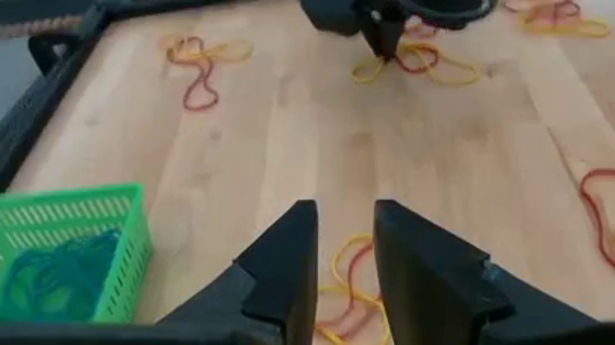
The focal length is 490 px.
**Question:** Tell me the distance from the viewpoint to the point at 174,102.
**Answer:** approximately 0.514 metres

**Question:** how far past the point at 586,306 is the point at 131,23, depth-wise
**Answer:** approximately 0.365 metres

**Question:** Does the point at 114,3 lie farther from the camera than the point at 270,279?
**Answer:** yep

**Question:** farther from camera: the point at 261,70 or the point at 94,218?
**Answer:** the point at 261,70

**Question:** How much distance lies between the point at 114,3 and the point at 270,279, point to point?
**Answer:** approximately 0.704 metres

